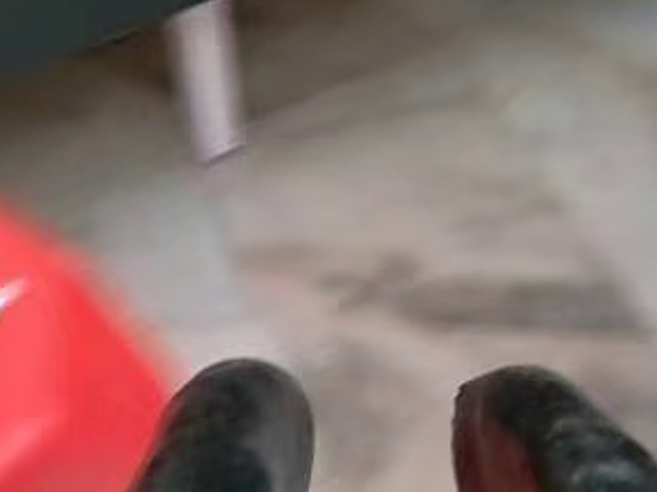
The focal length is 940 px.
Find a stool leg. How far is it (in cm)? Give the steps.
Location: (203, 31)
Opposite edges: (180, 84), (238, 76)
Span in pixels = √((238 - 180)² + (84 - 76)²) = 59 px
Physical span ≈ 5.3 cm
Distance from the camera = focal length · physical span / span in pixels = 940 · 5.3 / 59 = 84.4 cm
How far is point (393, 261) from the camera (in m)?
0.84
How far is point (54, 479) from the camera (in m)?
0.21
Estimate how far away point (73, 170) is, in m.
0.92
